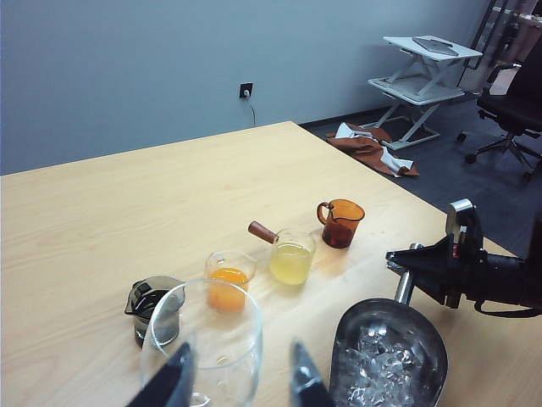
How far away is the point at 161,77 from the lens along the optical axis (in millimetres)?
1953

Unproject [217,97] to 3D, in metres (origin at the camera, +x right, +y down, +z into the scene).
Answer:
(-0.359, -0.632, 2.264)

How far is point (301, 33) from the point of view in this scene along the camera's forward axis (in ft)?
7.95

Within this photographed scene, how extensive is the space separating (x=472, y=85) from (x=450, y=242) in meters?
4.78

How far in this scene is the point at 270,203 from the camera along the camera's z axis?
2.284 ft

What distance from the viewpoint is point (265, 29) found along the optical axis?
2.23 metres

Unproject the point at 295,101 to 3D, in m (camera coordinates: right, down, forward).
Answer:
(0.121, -0.739, 2.755)

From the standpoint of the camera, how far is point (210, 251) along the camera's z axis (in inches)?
22.36

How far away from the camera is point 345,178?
826 mm

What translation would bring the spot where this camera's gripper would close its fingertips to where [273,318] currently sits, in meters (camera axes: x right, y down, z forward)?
(0.003, 0.107, 0.395)

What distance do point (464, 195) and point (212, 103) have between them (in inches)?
68.14

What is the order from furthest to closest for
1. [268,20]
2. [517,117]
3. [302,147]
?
1. [517,117]
2. [268,20]
3. [302,147]

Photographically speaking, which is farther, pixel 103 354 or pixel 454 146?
pixel 454 146

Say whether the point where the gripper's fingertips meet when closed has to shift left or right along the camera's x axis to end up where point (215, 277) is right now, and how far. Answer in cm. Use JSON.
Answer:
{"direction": "left", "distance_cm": 6.8}

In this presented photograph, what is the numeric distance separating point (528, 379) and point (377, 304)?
0.22m

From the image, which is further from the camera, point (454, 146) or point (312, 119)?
point (454, 146)

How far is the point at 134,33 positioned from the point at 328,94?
1587 mm

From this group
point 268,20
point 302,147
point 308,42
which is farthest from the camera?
point 308,42

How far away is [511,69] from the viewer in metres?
3.18

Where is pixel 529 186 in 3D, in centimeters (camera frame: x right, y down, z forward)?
(184.5, -12.9, 283.5)

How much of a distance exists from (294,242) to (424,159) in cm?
264.0

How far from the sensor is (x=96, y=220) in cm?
57.8

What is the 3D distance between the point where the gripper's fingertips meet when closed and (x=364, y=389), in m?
0.37

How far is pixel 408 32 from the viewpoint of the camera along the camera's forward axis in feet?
10.39

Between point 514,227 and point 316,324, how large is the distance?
7.478 ft

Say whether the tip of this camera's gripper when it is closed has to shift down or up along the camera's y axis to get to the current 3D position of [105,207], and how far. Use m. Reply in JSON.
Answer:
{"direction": "up", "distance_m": 0.034}
